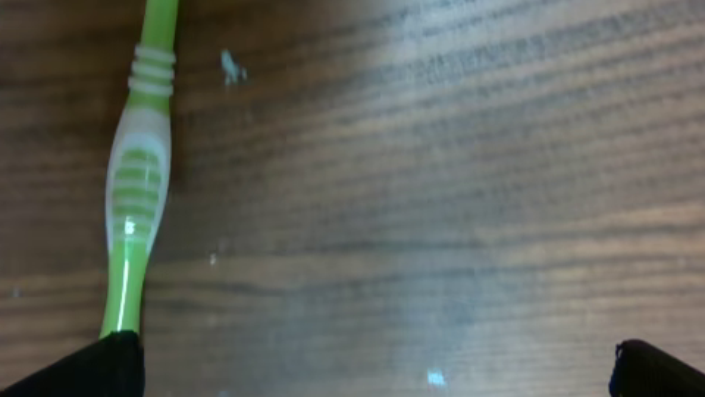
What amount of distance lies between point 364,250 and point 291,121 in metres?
0.04

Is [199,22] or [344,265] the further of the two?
[344,265]

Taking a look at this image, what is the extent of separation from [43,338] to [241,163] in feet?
0.27

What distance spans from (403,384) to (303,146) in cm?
8.7

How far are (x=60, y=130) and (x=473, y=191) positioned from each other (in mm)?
108

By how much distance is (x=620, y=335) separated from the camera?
0.15 metres

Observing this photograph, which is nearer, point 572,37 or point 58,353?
point 572,37

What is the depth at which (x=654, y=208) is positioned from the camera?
0.14 meters

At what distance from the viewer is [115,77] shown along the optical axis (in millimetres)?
116

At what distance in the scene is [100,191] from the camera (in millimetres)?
128

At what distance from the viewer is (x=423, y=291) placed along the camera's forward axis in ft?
0.47

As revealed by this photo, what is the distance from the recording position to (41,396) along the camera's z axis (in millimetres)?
71

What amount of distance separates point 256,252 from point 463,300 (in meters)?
0.06

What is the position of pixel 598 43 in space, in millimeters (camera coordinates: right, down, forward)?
(64, -40, 118)

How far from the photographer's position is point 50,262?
0.444 feet

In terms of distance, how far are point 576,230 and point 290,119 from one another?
0.293 ft

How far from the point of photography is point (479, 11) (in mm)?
114

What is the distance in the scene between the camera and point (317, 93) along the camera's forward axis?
12.0 cm

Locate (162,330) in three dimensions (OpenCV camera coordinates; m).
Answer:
(-0.056, 0.039, 0.145)

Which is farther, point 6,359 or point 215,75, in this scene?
point 6,359

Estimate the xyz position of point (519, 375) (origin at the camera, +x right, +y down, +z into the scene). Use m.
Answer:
(0.056, 0.060, 0.159)
